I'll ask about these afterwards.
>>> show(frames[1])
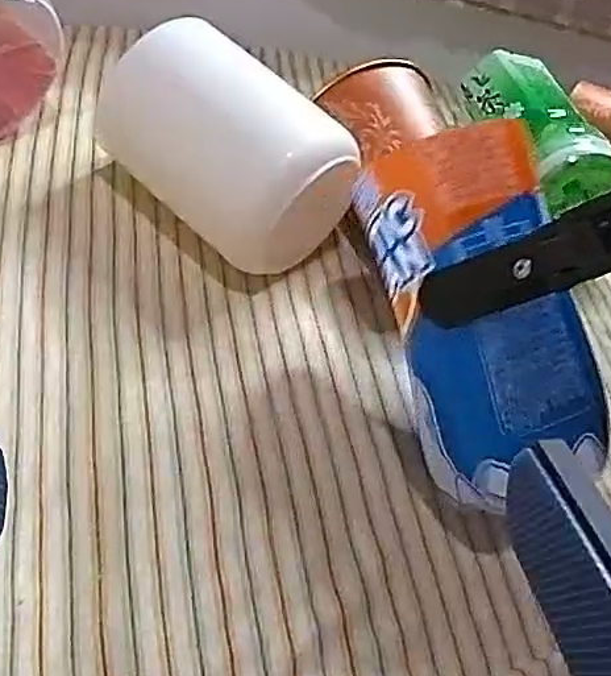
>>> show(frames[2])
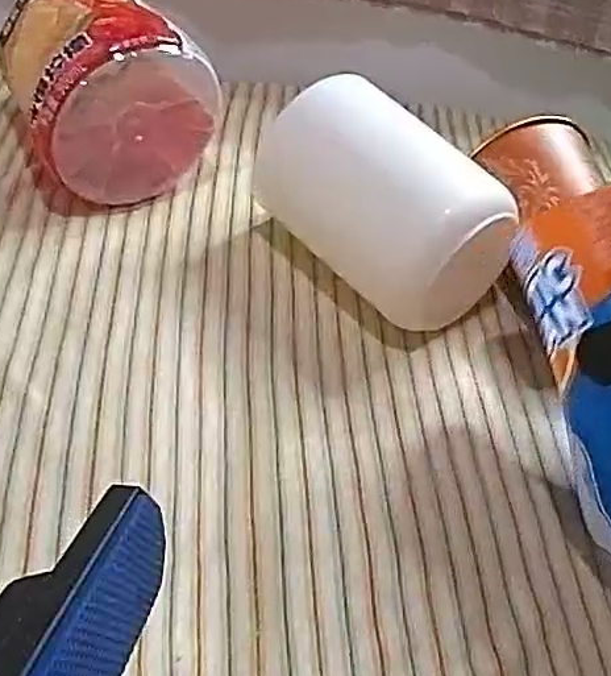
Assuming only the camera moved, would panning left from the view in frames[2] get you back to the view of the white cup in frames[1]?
no
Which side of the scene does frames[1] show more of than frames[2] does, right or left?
right
